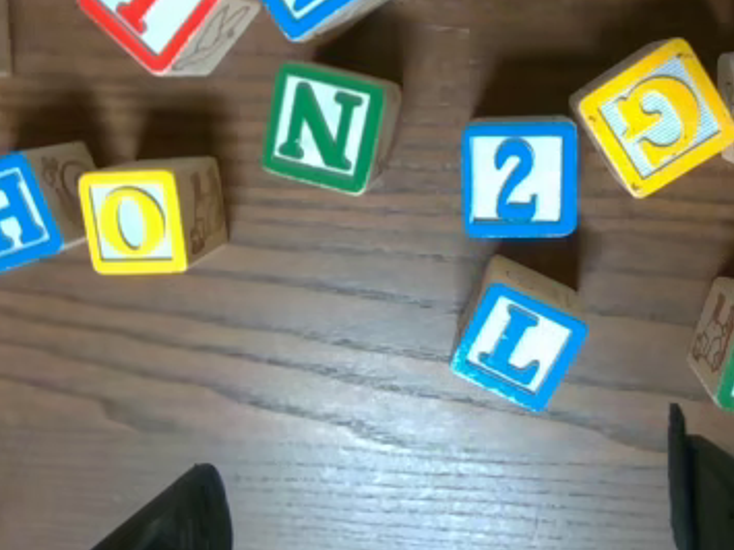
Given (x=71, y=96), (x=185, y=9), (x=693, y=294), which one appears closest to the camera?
(x=185, y=9)

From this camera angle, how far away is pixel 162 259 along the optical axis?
7.84 inches

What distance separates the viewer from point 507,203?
0.572 feet

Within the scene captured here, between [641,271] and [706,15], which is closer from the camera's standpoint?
[706,15]

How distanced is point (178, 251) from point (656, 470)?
0.556ft

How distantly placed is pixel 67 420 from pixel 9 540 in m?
0.065

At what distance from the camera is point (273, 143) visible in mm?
182

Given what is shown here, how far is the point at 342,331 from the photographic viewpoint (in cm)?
22.8

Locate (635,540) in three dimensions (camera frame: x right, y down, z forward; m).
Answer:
(0.094, 0.093, 0.229)

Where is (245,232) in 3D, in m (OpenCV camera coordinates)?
(-0.039, -0.014, 0.225)

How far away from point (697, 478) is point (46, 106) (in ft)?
0.721

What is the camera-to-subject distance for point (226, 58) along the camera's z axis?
209 millimetres

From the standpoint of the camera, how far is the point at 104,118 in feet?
0.731

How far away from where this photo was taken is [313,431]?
0.241 meters

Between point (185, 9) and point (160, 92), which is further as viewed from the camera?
point (160, 92)

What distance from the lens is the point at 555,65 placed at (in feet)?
0.623

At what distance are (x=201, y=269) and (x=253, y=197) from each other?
1.26 inches

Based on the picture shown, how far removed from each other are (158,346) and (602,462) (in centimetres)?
15.9

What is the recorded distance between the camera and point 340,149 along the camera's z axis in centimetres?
17.9

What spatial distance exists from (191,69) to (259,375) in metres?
0.104

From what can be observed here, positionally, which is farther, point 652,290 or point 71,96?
point 71,96

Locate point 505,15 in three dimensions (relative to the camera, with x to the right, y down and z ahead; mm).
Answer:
(40, -75, 189)

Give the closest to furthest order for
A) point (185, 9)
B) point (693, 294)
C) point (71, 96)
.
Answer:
point (185, 9) → point (693, 294) → point (71, 96)
